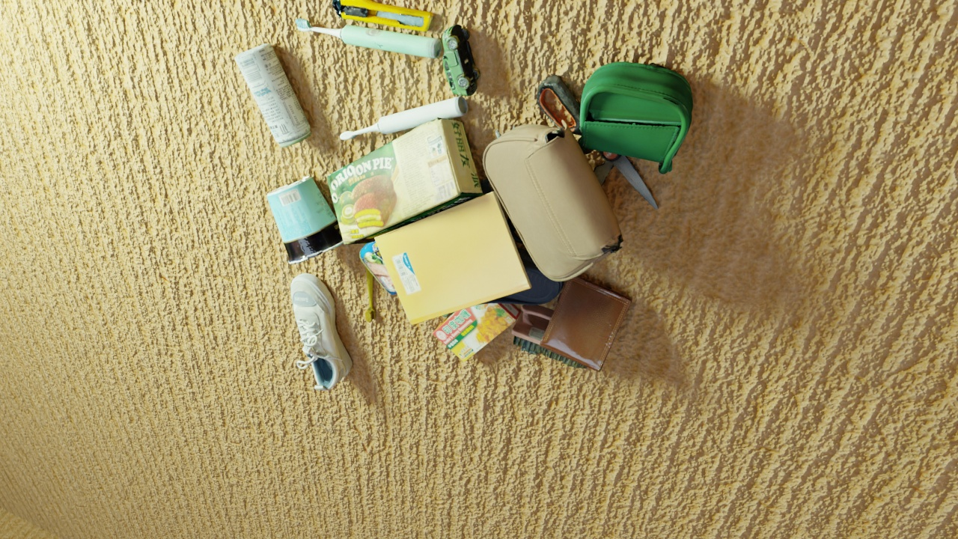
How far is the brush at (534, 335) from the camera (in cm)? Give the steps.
Edge pixels: (513, 343), (585, 366)
Actual size across the view ≈ 11.9 cm
Size in pixels = √((585 − 513)² + (366 − 343)²) = 76 px
Focal length ≈ 690 px
Distance = focal length × actual size ÷ size in pixels = 690 × 11.9 ÷ 76 = 108.0 cm
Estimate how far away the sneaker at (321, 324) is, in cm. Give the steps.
Edge pixels: (299, 274), (332, 388)
Actual size across the view ≈ 22.4 cm
Size in pixels = √((332 − 299)² + (388 − 274)²) = 119 px
Distance = focal length × actual size ÷ size in pixels = 690 × 22.4 ÷ 119 = 129.9 cm
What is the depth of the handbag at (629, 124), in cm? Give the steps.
Edge pixels: (581, 92), (689, 128)
Actual size across the view ≈ 13.5 cm
Size in pixels = √((689 − 581)² + (128 − 92)²) = 114 px
Distance = focal length × actual size ÷ size in pixels = 690 × 13.5 ÷ 114 = 81.7 cm
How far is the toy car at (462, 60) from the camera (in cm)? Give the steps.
Edge pixels: (450, 27), (468, 96)
Actual size across the view ≈ 9.3 cm
Size in pixels = √((468 − 450)² + (96 − 27)²) = 71 px
Distance = focal length × actual size ÷ size in pixels = 690 × 9.3 ÷ 71 = 90.4 cm
